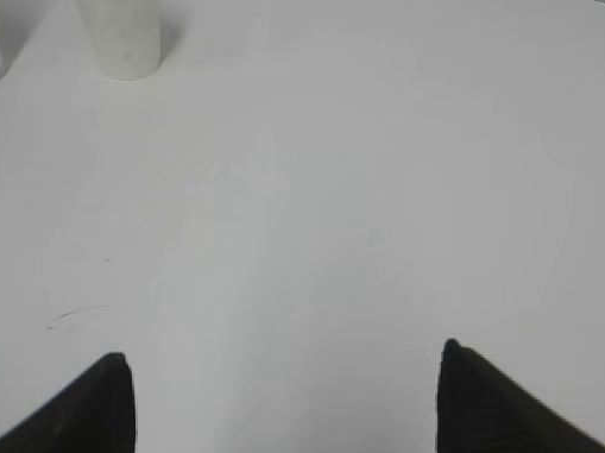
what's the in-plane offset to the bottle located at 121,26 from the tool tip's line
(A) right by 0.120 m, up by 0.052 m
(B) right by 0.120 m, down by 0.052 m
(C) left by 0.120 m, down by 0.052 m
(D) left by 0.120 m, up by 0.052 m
(D)
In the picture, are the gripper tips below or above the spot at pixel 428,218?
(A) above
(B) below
(B)
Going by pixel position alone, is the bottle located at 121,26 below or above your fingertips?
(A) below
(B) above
(B)
